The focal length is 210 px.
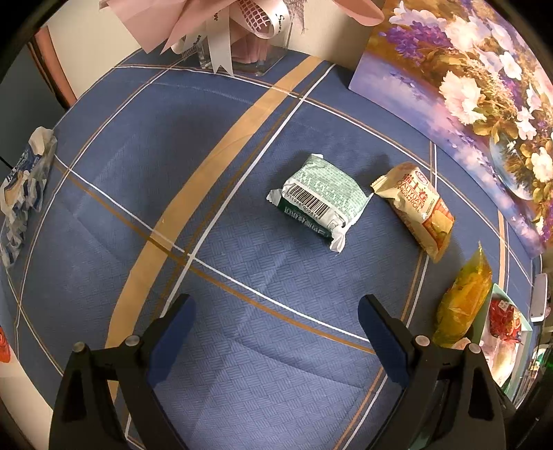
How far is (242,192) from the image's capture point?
180 millimetres

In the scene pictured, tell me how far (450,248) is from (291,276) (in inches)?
7.70

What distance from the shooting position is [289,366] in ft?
0.471

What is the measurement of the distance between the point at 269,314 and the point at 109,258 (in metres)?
0.154

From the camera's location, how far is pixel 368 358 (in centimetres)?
14.9

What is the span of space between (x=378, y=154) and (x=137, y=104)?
12.89 inches

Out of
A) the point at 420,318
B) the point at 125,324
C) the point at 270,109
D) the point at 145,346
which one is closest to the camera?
the point at 145,346

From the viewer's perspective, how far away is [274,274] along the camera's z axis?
0.163m

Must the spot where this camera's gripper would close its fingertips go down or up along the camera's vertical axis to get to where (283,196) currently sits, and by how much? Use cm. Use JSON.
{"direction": "up", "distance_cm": 6.6}

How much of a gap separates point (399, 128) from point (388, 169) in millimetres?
95

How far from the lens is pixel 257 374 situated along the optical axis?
140mm

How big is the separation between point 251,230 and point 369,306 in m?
0.109

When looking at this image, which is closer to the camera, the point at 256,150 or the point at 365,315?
the point at 365,315

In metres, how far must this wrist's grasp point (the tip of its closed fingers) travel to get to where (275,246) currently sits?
0.047

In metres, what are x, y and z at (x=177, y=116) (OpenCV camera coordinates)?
(-0.116, -0.142, 0.201)

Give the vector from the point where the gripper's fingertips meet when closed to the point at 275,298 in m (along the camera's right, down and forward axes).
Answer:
(0.000, 0.012, 0.028)

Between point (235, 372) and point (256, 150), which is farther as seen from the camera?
point (256, 150)

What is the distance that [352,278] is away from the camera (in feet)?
0.551

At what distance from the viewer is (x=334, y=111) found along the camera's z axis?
22.4 centimetres

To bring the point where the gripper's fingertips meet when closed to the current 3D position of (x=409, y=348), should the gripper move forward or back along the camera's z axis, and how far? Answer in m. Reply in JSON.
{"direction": "back", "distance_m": 0.068}

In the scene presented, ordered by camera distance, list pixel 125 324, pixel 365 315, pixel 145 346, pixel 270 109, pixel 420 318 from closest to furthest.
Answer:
1. pixel 145 346
2. pixel 365 315
3. pixel 125 324
4. pixel 420 318
5. pixel 270 109

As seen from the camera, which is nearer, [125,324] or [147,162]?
[125,324]

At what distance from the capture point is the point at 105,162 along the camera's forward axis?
177 millimetres

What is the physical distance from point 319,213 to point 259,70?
0.805 feet

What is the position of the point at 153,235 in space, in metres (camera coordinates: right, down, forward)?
(-0.106, -0.002, 0.162)

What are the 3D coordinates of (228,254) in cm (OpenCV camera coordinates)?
(-3.7, 1.4, 16.4)

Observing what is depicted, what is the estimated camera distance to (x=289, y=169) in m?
0.191
